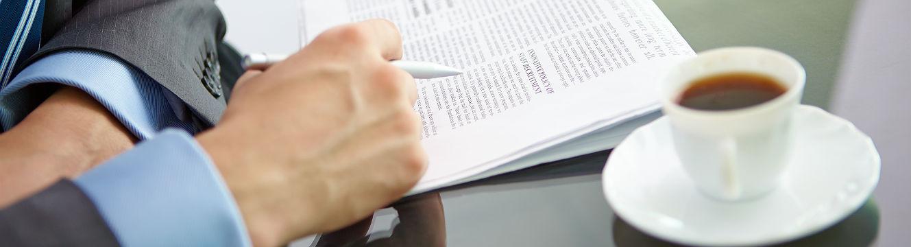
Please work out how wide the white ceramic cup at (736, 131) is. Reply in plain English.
The estimated width of the white ceramic cup at (736, 131) is 7.4 cm.

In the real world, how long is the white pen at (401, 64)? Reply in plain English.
In real life, the white pen at (401, 64) is about 14.0 cm long.

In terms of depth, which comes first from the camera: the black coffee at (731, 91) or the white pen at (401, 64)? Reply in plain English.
From the camera's viewpoint, the closer of the black coffee at (731, 91) and the white pen at (401, 64) is the black coffee.

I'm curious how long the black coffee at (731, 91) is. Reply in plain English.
At full length, the black coffee at (731, 91) measures close to 5.5 cm.

